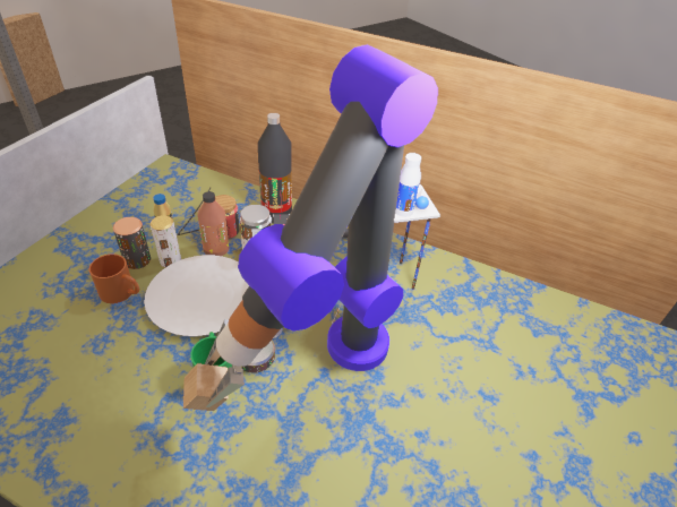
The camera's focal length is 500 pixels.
Operator: Estimate the camera's range to the plate seen at x=195, y=294. In meters, please. Roughly is fine.
Robot: 1.20 meters.
Operator: Which lies at a shorter distance from the camera: the surface at x=144, y=438 or the can seen at x=165, y=240?
Robot: The surface at x=144, y=438.
Operator: quick check: the block seen at x=202, y=386 or the bottle seen at x=409, y=186 closer to cam?
Robot: The block.
Operator: is the camera less than 3 meters away from the surface at x=205, y=242
Yes or no?
Robot: Yes.
Operator: Range to the surface at x=478, y=252 in meters? Roughly is fine.
Robot: 1.53 meters.
Operator: i need the depth for the surface at x=341, y=137
In meters, please. Roughly is fine.
Robot: 0.67 meters.
